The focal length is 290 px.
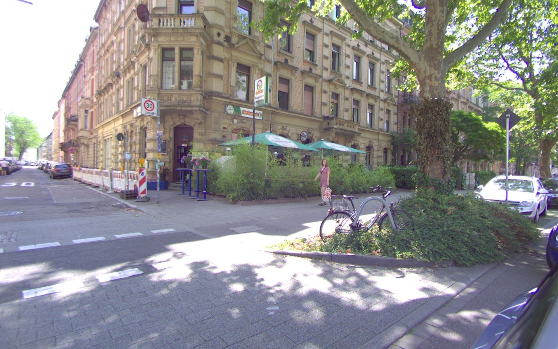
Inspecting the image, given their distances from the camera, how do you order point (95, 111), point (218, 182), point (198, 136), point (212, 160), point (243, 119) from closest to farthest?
point (218, 182) → point (212, 160) → point (198, 136) → point (243, 119) → point (95, 111)

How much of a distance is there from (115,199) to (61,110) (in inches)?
2902

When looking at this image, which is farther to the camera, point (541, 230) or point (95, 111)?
point (95, 111)

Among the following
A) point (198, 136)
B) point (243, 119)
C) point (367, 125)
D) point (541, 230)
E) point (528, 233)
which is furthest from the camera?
point (367, 125)

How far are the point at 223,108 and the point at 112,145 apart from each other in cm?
1359

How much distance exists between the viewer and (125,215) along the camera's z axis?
836cm

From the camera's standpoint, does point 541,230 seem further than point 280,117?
No

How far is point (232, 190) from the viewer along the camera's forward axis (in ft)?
36.6

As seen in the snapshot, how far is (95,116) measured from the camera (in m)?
30.9

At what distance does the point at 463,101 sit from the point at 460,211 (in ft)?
146

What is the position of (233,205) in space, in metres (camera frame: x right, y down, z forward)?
(-1.48, 1.16, 10.13)

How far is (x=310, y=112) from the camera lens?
2181cm

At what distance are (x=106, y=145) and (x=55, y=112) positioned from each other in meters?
68.1

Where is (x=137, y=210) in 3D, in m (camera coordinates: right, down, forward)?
(-4.48, 1.22, 9.40)

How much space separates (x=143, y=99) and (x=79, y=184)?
14206 mm

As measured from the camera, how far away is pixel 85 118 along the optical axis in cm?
3435

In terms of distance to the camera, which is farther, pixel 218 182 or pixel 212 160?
pixel 212 160

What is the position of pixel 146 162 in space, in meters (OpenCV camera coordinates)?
(-7.51, -0.49, 16.90)

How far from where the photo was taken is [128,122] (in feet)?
68.7

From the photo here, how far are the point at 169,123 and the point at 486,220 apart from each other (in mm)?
14991

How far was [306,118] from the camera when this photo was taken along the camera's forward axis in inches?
824

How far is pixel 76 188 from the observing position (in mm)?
17501

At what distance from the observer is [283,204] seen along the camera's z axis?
425 inches
